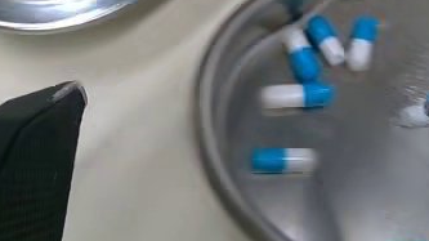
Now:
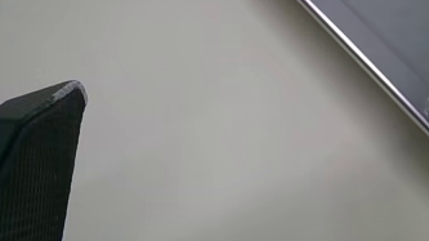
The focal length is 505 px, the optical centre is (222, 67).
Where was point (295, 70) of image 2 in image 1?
out of view
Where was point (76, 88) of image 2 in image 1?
on the gripper
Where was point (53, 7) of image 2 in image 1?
out of view
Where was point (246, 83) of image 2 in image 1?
out of view
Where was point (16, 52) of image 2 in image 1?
out of view
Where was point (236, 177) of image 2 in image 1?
out of view
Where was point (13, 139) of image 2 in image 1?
on the gripper
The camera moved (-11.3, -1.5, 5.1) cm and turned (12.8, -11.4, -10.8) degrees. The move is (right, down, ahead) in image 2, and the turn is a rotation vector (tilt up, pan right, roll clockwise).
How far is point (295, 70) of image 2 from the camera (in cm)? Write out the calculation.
Same point in image 1: out of view, so can't triangulate
Depth by eye ≈ 18.4 cm
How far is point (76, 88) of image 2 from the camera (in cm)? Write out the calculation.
Same point in image 1: it moves with the camera, so can't triangulate
Depth by eye ≈ 9.4 cm
